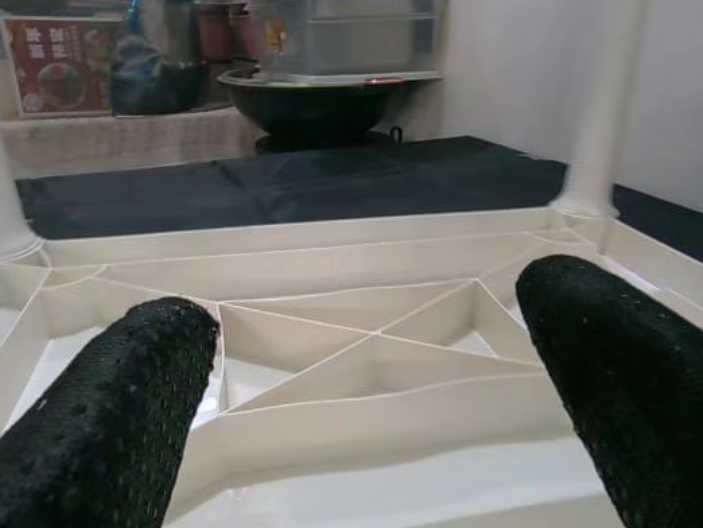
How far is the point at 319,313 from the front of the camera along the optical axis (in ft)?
1.073

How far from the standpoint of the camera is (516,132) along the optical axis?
84.6 cm

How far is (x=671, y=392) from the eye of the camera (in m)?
0.067

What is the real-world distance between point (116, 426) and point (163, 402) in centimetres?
1.2

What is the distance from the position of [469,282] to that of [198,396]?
0.867 ft

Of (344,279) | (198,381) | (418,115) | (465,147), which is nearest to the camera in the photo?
(198,381)

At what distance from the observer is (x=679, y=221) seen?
0.576m

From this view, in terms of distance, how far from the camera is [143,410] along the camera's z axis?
0.071 metres

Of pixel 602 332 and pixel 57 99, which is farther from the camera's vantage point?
pixel 57 99

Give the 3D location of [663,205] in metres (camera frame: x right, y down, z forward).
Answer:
(0.354, -0.067, 0.627)

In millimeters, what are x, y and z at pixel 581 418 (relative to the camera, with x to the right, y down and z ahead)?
(35, 24, 85)

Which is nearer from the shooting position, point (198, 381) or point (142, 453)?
point (142, 453)

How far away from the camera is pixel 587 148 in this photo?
1.551 ft

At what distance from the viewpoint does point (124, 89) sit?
3.589 feet

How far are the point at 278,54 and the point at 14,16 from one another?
50.0 centimetres

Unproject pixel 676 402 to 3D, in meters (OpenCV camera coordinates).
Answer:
(0.039, 0.017, 0.066)

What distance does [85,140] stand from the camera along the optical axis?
3.542ft

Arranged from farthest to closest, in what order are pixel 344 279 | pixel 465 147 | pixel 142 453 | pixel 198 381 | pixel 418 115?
pixel 418 115, pixel 465 147, pixel 344 279, pixel 198 381, pixel 142 453

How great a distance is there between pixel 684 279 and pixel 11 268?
0.438 m

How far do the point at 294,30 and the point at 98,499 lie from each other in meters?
0.944

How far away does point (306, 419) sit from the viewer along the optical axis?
0.225 metres

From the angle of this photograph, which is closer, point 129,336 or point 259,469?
point 129,336

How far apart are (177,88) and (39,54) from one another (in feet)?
0.840
